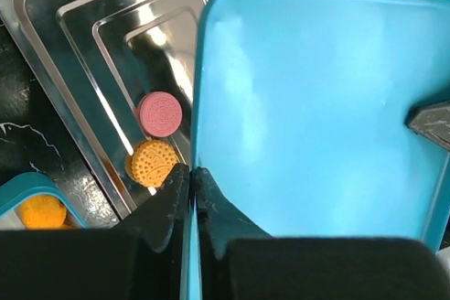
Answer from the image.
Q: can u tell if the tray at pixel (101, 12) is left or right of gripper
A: Easy: left.
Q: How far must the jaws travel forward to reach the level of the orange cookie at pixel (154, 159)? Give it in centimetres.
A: Estimated 12.2 centimetres.
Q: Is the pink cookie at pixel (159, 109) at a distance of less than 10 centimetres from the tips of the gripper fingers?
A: Nope.
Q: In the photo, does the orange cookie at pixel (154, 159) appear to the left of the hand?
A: Yep.
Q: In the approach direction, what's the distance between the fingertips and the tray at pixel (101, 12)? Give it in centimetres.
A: 20.6 centimetres along the approach axis.
